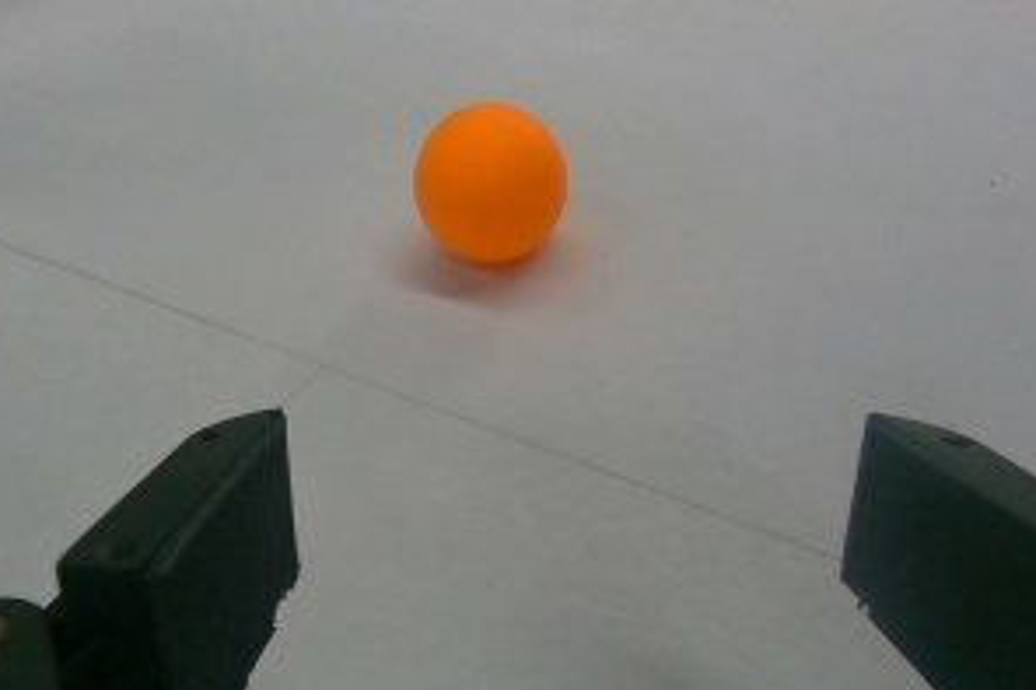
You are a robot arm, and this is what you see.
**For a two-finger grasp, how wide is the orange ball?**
Roughly 0.038 metres

